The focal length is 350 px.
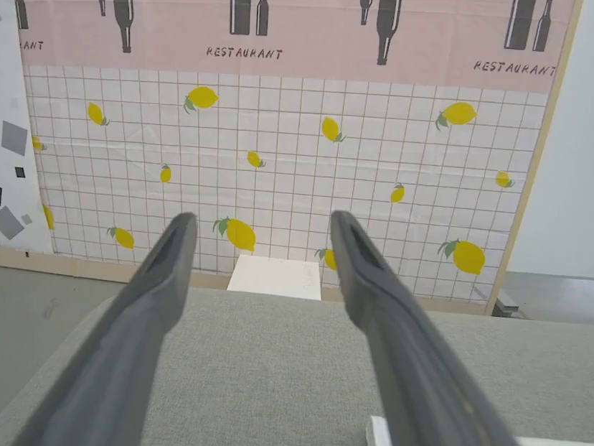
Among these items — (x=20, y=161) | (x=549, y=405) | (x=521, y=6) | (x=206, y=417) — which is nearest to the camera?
(x=206, y=417)

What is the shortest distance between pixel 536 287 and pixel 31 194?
1.544 m

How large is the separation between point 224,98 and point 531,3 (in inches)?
26.95

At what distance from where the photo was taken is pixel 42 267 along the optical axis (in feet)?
3.356

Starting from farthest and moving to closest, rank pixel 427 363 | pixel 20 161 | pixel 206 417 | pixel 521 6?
pixel 20 161
pixel 521 6
pixel 206 417
pixel 427 363

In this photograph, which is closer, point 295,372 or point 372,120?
point 295,372

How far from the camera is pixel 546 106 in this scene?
2.713ft

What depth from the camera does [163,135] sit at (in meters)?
0.854

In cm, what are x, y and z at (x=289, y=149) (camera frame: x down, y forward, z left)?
(-18.3, 86.9, 2.0)

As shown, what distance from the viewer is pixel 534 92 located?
81.6 centimetres

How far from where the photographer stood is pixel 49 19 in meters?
0.737

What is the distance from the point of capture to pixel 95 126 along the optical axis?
843 millimetres

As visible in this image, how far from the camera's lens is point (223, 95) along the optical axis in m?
0.815

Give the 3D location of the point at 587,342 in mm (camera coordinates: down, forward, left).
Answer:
(132, 430, -320)

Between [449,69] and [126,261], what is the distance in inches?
38.49

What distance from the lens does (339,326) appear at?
42.0cm

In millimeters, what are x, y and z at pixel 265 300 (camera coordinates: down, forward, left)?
(98, 459, 41)

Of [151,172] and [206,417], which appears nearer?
[206,417]

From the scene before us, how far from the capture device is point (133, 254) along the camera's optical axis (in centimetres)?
99.2

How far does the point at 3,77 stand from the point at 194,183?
22.40 inches

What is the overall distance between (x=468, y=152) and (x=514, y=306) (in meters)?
0.458

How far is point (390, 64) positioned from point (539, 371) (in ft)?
2.133

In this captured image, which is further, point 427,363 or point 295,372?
point 295,372
